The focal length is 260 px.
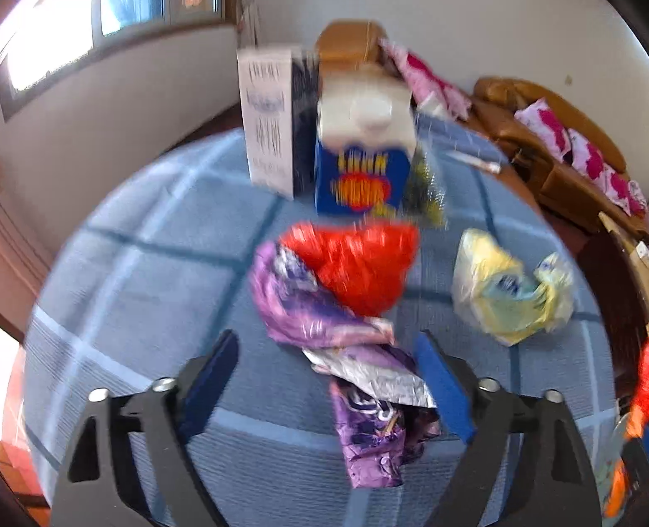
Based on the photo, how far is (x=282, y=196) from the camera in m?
0.23

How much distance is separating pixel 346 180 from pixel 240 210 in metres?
0.10

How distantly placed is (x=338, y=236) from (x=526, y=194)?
94.9cm

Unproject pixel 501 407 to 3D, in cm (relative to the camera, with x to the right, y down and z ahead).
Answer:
(5.3, 4.3, 5.4)

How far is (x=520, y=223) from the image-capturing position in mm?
227

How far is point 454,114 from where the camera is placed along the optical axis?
1.18 m

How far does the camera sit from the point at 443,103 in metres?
0.96

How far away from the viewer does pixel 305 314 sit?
0.12 m

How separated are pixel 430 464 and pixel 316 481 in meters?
0.07

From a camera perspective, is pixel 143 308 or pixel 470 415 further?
pixel 143 308

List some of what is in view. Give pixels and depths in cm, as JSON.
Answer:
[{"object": "blue carton", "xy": [363, 158], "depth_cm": 17.8}, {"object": "purple foil wrapper", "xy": [359, 392], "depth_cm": 10.8}, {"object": "yellow plastic bag", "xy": [509, 292], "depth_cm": 13.5}, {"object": "red crumpled bag", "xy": [359, 262], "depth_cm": 13.4}]

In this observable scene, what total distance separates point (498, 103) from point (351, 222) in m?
2.12

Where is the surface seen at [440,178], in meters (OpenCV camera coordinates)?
(0.131, -0.097, 0.259)

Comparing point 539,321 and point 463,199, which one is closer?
point 539,321

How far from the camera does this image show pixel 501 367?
0.456 feet

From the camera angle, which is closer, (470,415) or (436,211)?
(470,415)

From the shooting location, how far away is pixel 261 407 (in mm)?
124

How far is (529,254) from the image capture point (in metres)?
0.20
